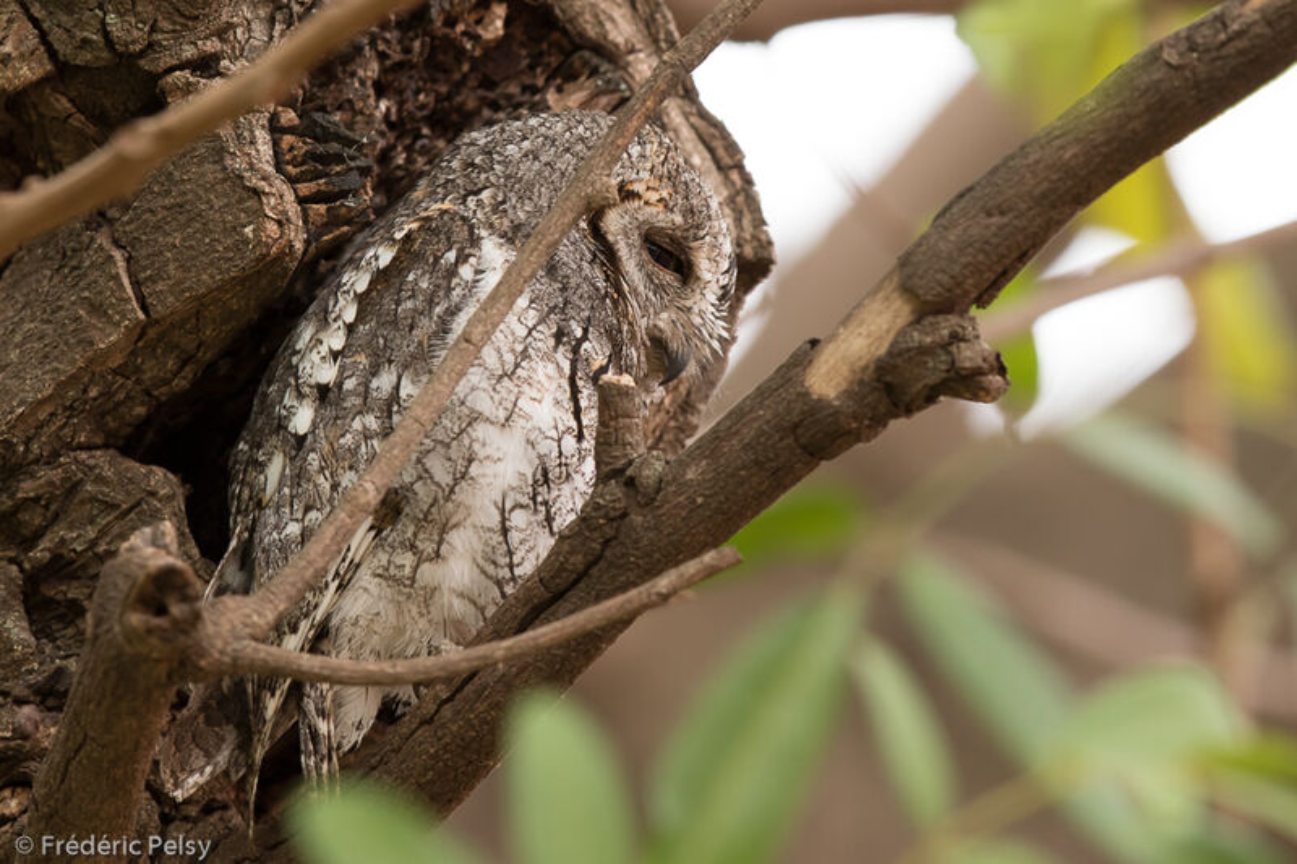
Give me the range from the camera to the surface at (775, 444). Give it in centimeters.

43.5 cm.

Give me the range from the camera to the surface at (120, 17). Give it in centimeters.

51.7 cm.

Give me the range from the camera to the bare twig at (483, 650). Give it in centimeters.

40.3 cm.

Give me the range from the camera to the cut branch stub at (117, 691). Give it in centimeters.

40.2 cm.

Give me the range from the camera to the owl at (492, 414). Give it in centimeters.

55.5 cm.

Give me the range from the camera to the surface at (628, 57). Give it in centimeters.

63.1 cm.

